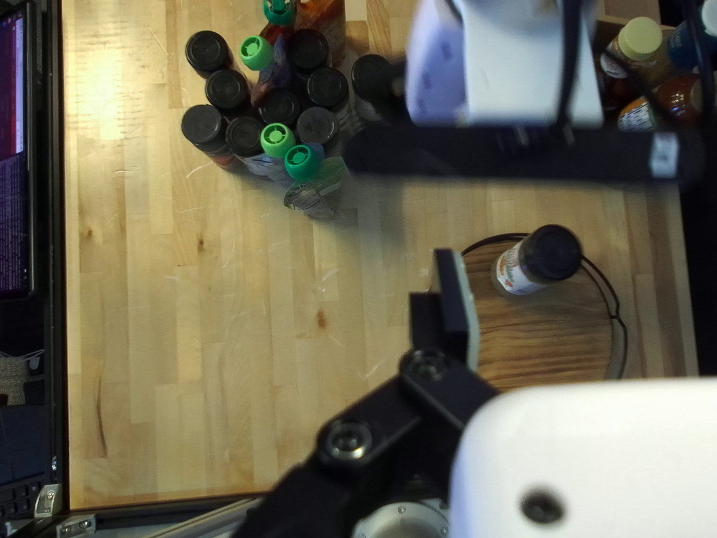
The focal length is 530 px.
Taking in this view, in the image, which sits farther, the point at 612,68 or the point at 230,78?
the point at 230,78

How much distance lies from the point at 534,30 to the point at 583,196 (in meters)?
0.431

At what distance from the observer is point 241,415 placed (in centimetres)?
63.9

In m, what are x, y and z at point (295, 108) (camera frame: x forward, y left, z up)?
(0.552, 0.065, 0.167)

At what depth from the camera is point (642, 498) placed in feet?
0.204

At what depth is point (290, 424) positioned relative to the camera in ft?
2.089

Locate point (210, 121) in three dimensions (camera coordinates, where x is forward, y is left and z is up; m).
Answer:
(0.549, 0.150, 0.151)

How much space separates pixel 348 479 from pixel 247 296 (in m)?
0.572

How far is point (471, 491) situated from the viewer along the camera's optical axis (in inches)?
2.69

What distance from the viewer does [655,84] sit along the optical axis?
20.09 inches

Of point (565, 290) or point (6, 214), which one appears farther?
point (6, 214)

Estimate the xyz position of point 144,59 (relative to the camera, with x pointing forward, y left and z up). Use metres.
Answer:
(0.673, 0.265, 0.262)

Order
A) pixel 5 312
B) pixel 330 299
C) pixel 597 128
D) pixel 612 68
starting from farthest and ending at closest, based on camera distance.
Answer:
pixel 5 312
pixel 330 299
pixel 612 68
pixel 597 128

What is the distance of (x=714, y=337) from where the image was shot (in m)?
0.787

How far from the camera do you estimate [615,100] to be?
523 millimetres

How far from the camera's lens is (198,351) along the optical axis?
64.7cm

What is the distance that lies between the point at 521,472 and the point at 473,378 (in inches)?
1.32

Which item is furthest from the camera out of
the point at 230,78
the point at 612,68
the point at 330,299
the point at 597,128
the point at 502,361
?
the point at 330,299

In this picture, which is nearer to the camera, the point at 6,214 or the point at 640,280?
the point at 640,280

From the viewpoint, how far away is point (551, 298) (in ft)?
2.000

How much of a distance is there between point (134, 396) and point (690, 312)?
0.682 metres

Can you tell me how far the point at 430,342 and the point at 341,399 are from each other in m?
0.539

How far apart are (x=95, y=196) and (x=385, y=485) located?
0.662 meters
